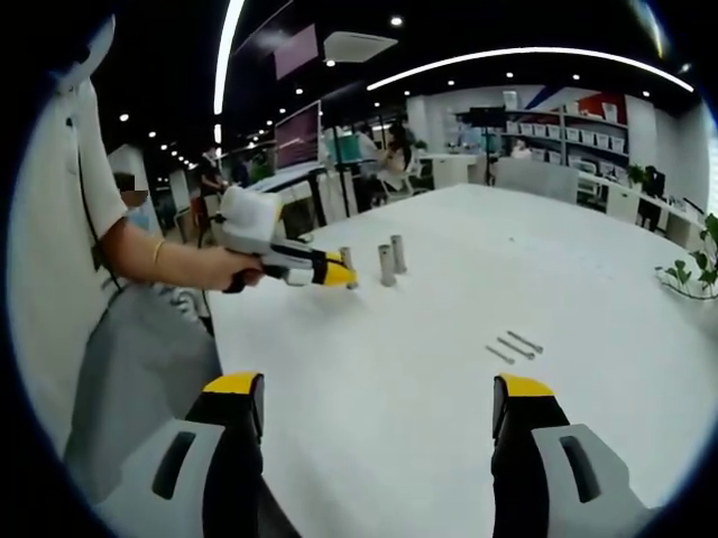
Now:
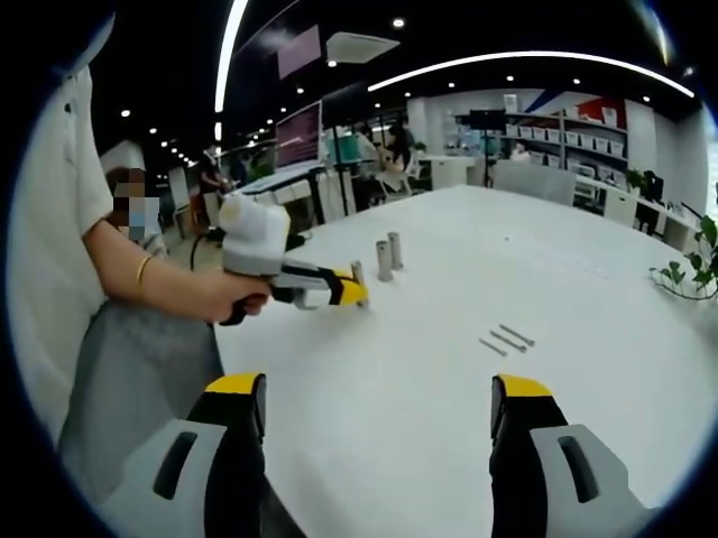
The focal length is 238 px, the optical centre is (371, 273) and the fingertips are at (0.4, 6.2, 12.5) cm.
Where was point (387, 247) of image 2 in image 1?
[390, 250]
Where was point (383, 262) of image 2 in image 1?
[385, 267]
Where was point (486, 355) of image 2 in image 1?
[493, 361]
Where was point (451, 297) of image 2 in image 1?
[456, 301]
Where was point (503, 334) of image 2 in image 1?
[510, 341]
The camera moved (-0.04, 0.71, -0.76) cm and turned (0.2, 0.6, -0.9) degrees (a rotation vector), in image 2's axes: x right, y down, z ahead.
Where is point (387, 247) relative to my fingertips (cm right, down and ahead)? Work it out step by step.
Match in image 1: (390, 250)
Lens distortion: small
With the camera's turn undone = (390, 250) rotated by (-0.2, -0.6, 0.9) degrees = (388, 251)
Disparity in y = 251 - 247 = 4 px, too small to triangulate
Estimated depth ≈ 36.5 cm
Right of the camera ≈ 2.6 cm
Down from the camera ≈ -4.1 cm
From the fingertips = (right, down, depth) - fingertips = (2.6, -4.1, 36.5) - (0.4, 6.2, 12.5) = (2.2, -10.3, 24.0) cm
Is that point where the fingertips would close? no
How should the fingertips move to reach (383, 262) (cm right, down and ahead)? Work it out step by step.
Match in image 1: (385, 267)
Lens distortion: small
With the camera's turn undone = (385, 267) rotated by (-0.2, -0.6, 0.9) degrees = (383, 268)
Disparity in y = 268 - 262 = 6 px, too small to triangulate
Estimated depth ≈ 37.5 cm
Right of the camera = (x - centre x) × depth / focal length = (383 - 371) × 37.5 / 238 = 1.9 cm
Down from the camera = (y - centre y) × depth / focal length = (262 - 273) × 37.5 / 238 = -1.7 cm
From the fingertips = (right, down, depth) - fingertips = (1.9, -1.7, 37.5) - (0.4, 6.2, 12.5) = (1.5, -7.9, 25.0) cm
Is that point where the fingertips would close? no
